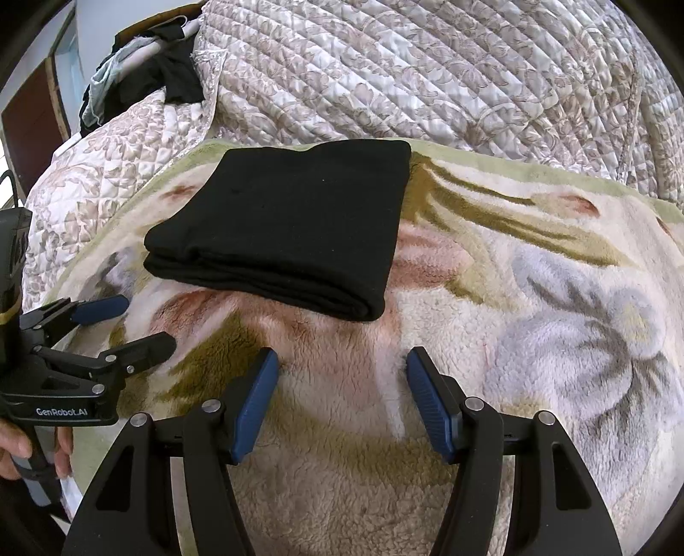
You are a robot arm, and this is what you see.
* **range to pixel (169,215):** 26.0 centimetres
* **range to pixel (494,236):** 16.9 centimetres
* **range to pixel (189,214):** 19.9 centimetres
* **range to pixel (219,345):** 12.6 centimetres
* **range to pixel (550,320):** 11.2 centimetres
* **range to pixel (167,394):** 11.0 centimetres
